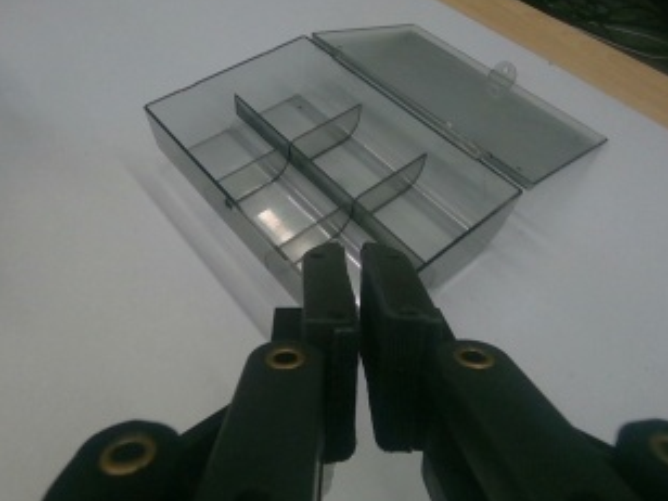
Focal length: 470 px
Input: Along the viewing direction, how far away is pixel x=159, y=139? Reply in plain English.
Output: Depth: 28.4 cm.
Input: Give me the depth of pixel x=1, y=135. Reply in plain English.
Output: Depth: 31.1 cm.
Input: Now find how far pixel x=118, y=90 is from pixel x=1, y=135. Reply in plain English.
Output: 8.8 cm or so.
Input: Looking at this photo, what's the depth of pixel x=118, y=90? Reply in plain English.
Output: Roughly 34.8 cm.
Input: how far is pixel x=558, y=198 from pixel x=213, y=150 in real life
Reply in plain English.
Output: 22.8 cm
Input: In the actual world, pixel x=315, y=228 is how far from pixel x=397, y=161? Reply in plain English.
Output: Estimated: 7.6 cm.
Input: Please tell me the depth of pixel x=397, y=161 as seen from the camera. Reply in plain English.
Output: It's roughly 31.1 cm from the lens.
